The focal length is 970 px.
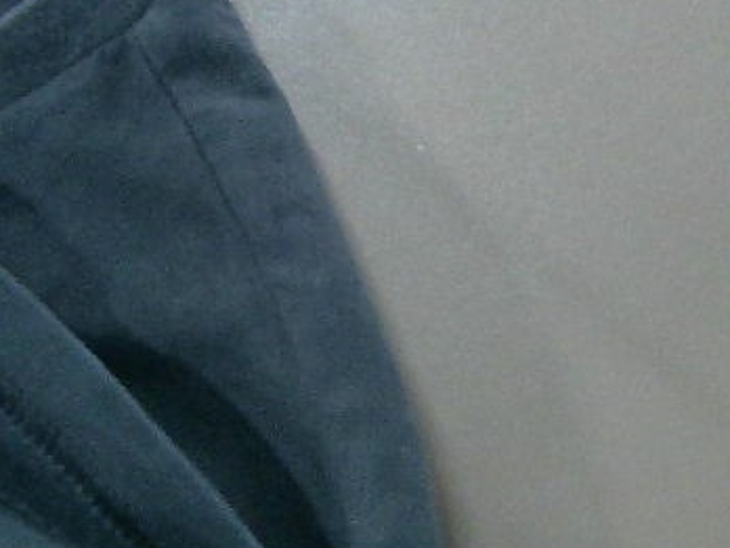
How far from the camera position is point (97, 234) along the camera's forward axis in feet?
0.608

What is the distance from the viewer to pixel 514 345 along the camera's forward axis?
181 millimetres

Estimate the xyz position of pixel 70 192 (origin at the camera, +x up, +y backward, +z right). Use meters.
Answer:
(0.016, -0.187, -0.058)

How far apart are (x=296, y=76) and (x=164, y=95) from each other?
0.087 feet

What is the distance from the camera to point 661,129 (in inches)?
7.27

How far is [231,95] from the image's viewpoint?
0.605 feet

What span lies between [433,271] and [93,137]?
7.1 cm

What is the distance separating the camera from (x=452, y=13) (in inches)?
7.51

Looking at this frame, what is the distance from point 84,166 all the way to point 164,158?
0.016 m

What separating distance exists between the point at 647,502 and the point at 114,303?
10.4 cm

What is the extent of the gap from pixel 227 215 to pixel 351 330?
32 millimetres

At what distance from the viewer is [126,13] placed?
0.604 ft

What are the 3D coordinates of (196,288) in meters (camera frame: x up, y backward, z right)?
(-0.003, -0.182, -0.032)

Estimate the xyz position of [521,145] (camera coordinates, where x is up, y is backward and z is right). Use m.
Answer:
(0.024, -0.186, 0.030)

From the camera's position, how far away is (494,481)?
0.585ft

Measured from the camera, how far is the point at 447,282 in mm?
184

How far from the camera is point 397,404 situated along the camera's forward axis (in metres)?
0.177

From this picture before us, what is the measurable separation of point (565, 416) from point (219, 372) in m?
0.064
